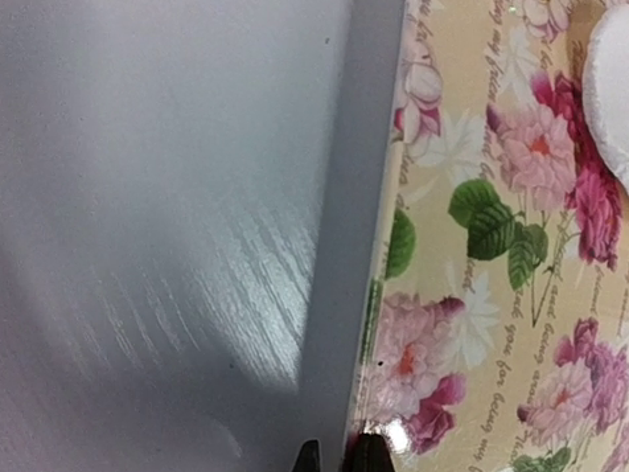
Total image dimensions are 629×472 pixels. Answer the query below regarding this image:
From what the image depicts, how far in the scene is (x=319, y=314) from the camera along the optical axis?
0.10 metres

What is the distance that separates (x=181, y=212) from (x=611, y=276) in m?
0.14

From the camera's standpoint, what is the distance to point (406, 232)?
101mm

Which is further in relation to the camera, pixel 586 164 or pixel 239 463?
pixel 586 164

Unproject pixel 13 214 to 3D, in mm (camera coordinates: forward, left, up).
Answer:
(77, 60, 4)

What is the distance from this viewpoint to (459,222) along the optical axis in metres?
0.11

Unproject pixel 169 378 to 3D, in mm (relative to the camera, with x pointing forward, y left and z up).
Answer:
(90, 31, -30)

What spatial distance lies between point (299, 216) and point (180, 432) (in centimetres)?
5.5

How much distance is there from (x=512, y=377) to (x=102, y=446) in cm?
10.9

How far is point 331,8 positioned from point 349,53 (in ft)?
0.04

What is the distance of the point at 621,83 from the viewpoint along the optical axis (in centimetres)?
12.0

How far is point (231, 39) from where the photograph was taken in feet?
0.29

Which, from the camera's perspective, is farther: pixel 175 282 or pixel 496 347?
pixel 496 347

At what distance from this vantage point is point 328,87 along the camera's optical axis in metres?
0.10

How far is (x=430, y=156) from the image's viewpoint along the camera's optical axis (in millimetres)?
103

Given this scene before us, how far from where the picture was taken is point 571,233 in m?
0.12

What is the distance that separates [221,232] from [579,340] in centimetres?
11.7

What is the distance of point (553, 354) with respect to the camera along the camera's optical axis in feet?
0.40

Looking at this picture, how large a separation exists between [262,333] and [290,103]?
0.05 m

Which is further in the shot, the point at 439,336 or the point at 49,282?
the point at 439,336

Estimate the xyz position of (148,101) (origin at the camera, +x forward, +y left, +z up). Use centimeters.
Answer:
(8.4, 3.4, 2.7)
